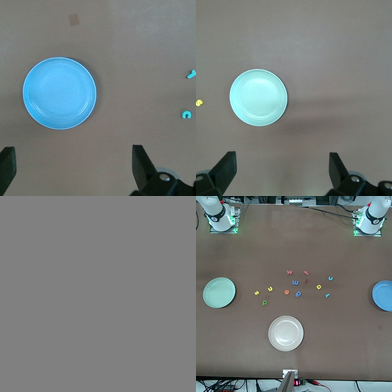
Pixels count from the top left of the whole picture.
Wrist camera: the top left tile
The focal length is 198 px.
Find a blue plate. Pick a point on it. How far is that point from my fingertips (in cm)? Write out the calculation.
Where the fingertips would meet: at (75, 150), depth ≈ 16.4 cm
Blue plate: at (59, 94), depth ≈ 54.7 cm
Ahead = object depth - fingertip depth = 54.7 - 16.4 = 38.3 cm
Right of the fingertips ≈ -6.8 cm
Down from the fingertips ≈ -1.3 cm
Total distance = √(ahead² + right² + down²) = √(38.3² + (-6.8)² + (-1.3)²) = 38.9 cm
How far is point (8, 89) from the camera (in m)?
0.55
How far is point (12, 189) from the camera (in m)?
0.59
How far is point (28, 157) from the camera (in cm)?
57.4
